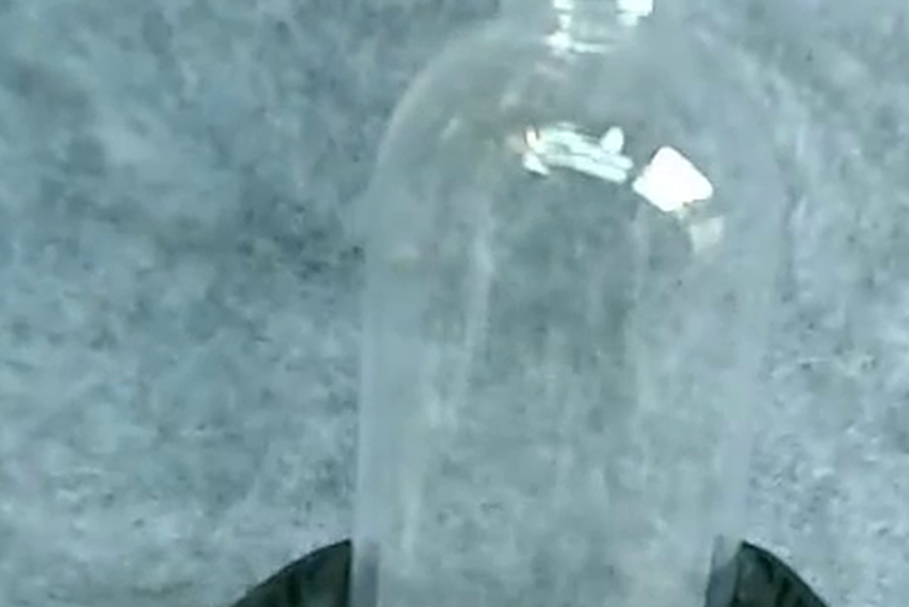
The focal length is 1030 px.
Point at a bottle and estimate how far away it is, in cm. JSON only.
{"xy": [573, 232], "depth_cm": 11.9}
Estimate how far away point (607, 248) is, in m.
0.120
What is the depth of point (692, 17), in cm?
12.1
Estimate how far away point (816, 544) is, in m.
0.141
